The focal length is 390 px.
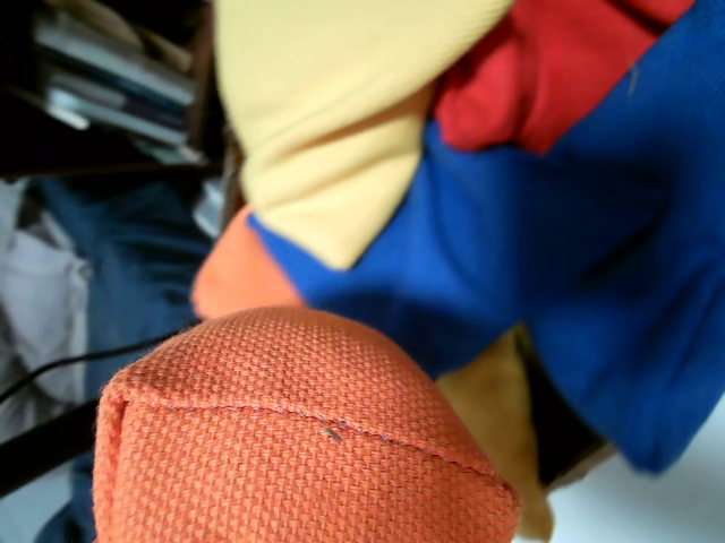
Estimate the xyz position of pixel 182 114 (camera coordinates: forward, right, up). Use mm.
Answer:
(507, -228, 209)

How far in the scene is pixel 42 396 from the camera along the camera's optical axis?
694mm

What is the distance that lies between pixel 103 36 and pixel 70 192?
10.83 inches

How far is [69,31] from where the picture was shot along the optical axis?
41.3cm

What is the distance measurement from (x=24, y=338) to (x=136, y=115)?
436 mm

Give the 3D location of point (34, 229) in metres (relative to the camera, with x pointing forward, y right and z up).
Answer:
(0.627, -0.521, 0.077)

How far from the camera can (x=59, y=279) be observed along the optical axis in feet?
2.092

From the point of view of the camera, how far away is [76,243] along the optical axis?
62.0 cm

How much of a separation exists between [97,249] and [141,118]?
220mm

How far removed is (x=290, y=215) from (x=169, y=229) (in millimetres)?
475

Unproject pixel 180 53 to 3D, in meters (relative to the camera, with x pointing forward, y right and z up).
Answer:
(0.482, -0.220, 0.274)

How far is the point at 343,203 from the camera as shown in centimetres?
18.7

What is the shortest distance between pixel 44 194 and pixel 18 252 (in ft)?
0.336

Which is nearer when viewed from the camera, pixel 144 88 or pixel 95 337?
pixel 144 88

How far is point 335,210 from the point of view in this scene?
0.189 metres

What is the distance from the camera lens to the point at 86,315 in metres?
0.655

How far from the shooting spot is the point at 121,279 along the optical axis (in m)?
0.577

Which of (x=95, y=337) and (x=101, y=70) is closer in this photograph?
(x=101, y=70)

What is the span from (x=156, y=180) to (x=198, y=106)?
182mm

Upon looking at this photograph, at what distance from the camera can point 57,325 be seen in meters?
0.653
